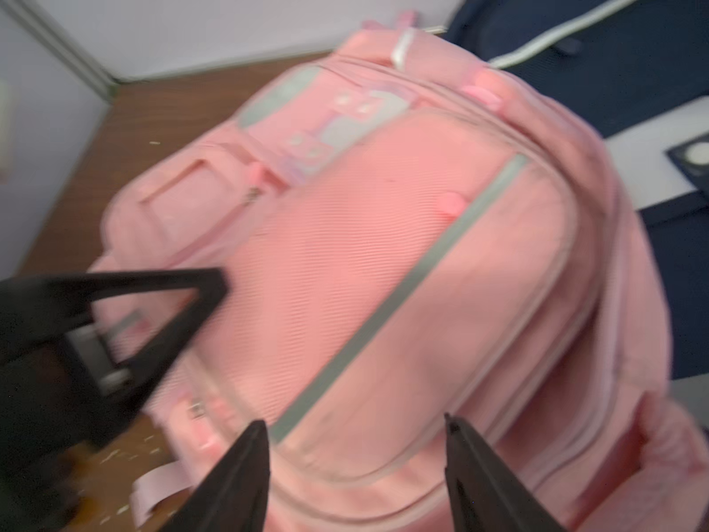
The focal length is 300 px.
<question>How far back from the lens is the spot at pixel (401,252)? Measure in m. Roughly is fine. Just the number.</question>
<answer>0.17</answer>
<question>How far away does the spot at pixel (380,148) sit from the point where this was shot? Measure in m. Roughly is fine. Just the number.</question>
<answer>0.20</answer>
<question>which of the spot at pixel (141,213) and the spot at pixel (246,298) does the camera see from farther away</question>
<answer>spot at pixel (141,213)</answer>
<question>What's the range from the camera to the spot at pixel (113,150)? Measure in m. Roughly is fine. Just the number.</question>
<answer>0.46</answer>
<question>What depth would a depth sensor at the camera report for the spot at pixel (348,229)? Measure in m. Roughly is fine. Just the number.</question>
<answer>0.18</answer>
<question>Tell me how far into the scene the spot at pixel (266,221) sits, measured from the camera. Measure in m. Roughly is fine. Just the number.</question>
<answer>0.19</answer>
<question>How much is the distance from the spot at pixel (246,298) to the spot at pixel (348,229)? Measure in m. Roughly is fine. Just the number.</question>
<answer>0.07</answer>
<question>how far is the spot at pixel (266,221) from the spot at pixel (401,252) in real life
Measure in m. Roughly is fine. Just the number.</question>
<answer>0.09</answer>
